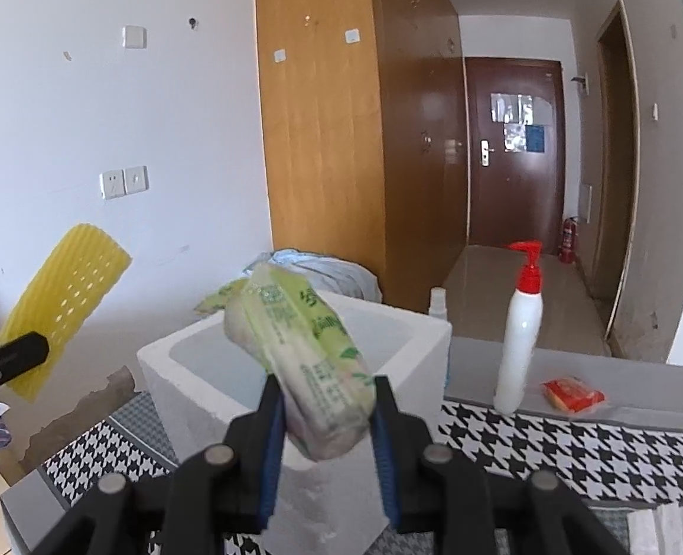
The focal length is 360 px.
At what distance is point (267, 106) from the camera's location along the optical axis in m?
1.537

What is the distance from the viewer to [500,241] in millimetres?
3615

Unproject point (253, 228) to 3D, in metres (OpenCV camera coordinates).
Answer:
(-0.405, -0.229, 1.641)

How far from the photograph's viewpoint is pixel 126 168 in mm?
1016

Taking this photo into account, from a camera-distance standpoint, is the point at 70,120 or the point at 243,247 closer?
the point at 70,120

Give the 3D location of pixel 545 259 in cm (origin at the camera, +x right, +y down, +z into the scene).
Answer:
(206.9, -19.8, 326.0)

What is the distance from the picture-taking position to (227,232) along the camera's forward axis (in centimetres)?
149.4

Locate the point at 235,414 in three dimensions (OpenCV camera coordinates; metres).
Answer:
(-0.057, 0.074, 0.180)

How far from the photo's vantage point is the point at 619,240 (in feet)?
6.792

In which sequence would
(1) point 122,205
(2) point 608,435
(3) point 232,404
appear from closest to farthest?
(3) point 232,404 < (2) point 608,435 < (1) point 122,205

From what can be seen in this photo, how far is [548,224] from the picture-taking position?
3305mm

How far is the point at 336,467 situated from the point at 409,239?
171.7 centimetres

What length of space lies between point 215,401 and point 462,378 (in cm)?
36.4

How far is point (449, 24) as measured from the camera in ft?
8.295

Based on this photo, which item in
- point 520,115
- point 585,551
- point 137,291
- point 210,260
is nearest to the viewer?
point 585,551

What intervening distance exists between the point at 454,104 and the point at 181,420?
3.159m

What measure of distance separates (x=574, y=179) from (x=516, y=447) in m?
3.662

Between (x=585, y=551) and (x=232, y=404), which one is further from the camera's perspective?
(x=232, y=404)

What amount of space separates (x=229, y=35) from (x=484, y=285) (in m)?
2.425

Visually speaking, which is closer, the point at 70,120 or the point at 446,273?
the point at 70,120

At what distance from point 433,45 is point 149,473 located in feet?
8.590

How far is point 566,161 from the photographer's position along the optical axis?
118.58 inches

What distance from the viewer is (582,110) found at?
104.48 inches
